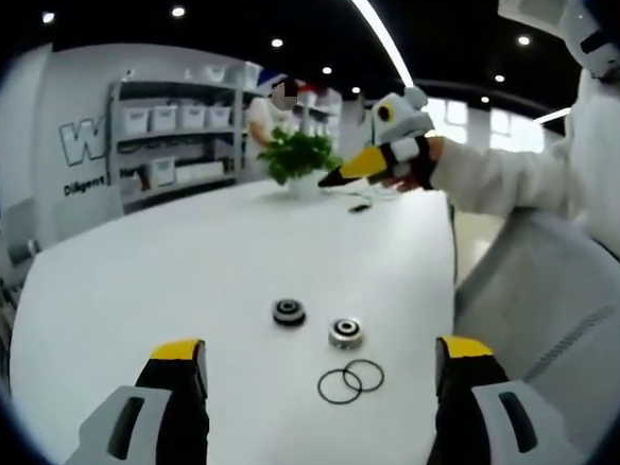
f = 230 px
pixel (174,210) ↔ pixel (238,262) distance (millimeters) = 595
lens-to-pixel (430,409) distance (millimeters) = 145
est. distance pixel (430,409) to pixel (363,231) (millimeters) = 482
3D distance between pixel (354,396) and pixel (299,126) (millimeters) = 3954
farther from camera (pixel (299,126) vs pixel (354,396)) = pixel (299,126)
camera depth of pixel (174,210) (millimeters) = 819
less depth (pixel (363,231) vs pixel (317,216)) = pixel (363,231)
